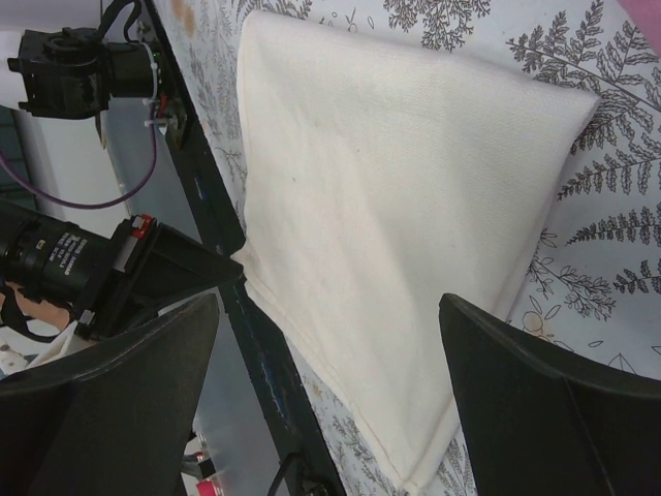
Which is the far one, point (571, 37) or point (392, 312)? Point (392, 312) is further.
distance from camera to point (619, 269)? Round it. I'd estimate 15 centimeters.
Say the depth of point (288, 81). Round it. That's 27 centimeters.
